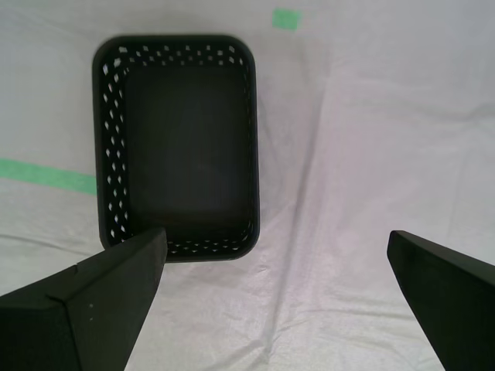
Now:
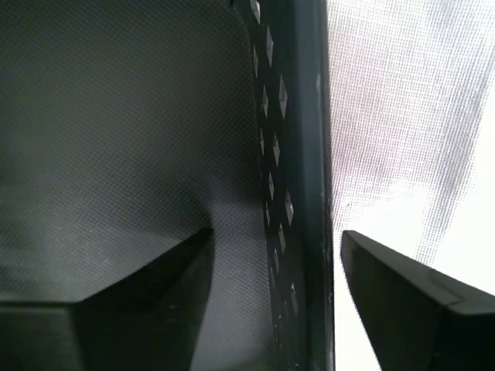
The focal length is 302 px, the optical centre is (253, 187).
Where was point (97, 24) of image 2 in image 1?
[197, 78]
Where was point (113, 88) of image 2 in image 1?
[199, 98]
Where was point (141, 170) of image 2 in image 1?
[204, 125]
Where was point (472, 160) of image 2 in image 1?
[320, 130]
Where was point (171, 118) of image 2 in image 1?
[216, 109]
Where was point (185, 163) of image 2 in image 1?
[219, 124]
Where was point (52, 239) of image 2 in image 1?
[169, 147]
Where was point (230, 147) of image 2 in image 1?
[235, 119]
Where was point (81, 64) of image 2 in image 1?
[190, 90]
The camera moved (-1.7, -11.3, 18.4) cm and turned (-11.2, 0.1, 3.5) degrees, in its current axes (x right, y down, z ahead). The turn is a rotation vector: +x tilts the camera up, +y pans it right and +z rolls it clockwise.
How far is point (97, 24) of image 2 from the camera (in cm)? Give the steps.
Match in image 1: (197, 78)
Lens distortion: small
Corrected for the turn = (197, 78) rotated by (11.2, -0.1, -3.5) degrees = (182, 9)
Disparity in x = 182 - 97 = 85 px
Pixels from centre = 182 - 253 = -71 px
Depth = (focal length * move right - pixels from centre * move ahead) / disparity = (302 * (-1.7) - (-71) * 18.4) / 85 = (-513.4 - (-1306.4)) / 85 = 793 / 85 = 9.3 cm
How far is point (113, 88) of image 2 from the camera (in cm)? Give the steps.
Match in image 1: (199, 98)
Lens distortion: small
Corrected for the turn = (199, 98) rotated by (11.2, -0.1, -3.5) degrees = (186, 33)
Disparity in x = 186 - 113 = 73 px
Pixels from centre = 186 - 253 = -67 px
Depth = (focal length * move right - pixels from centre * move ahead) / disparity = (302 * (-1.7) - (-67) * 18.4) / 73 = (-513.4 - (-1232.8)) / 73 = 719.4 / 73 = 9.9 cm
